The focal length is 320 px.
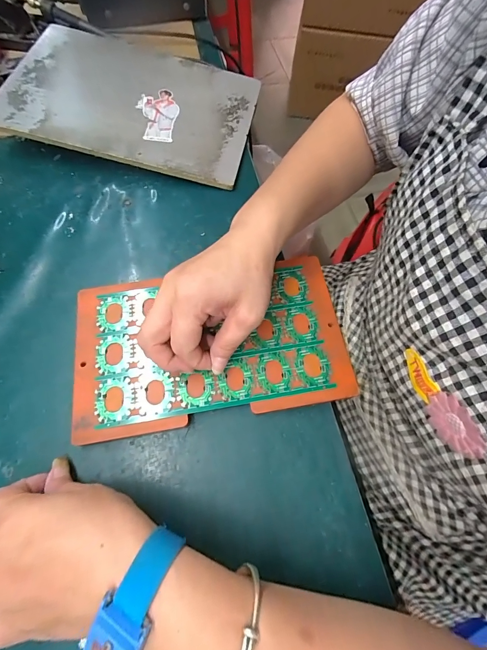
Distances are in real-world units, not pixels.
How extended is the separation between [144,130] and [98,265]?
18.1cm

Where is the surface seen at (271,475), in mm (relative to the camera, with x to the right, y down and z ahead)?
(22, 118, 270)

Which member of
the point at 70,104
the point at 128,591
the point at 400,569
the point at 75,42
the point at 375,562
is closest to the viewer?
the point at 128,591

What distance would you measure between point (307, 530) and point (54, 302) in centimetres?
30.3

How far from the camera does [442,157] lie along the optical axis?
0.21m

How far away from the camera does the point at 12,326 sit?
0.31 meters

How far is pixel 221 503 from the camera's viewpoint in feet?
0.86

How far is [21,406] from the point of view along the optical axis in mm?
286

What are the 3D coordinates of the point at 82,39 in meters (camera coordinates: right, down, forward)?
(-0.222, -0.394, 0.403)

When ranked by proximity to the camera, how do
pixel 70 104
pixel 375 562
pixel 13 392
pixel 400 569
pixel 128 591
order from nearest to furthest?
pixel 128 591 → pixel 375 562 → pixel 13 392 → pixel 400 569 → pixel 70 104

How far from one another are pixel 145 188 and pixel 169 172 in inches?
1.40

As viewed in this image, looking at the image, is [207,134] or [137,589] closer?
[137,589]

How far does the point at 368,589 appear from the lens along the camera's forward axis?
0.25 m

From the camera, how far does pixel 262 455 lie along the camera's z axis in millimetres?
276

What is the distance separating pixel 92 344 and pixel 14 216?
0.20 metres

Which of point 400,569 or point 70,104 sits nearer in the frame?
point 400,569

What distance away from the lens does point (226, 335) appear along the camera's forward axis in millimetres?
251

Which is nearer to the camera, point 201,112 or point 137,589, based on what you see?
point 137,589

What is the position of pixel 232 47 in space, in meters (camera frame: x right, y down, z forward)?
(-0.064, -1.615, 1.713)

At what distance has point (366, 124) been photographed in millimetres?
298

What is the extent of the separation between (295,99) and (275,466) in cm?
160.3

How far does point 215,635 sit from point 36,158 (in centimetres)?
48.7

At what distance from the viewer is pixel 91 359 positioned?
28.7 cm
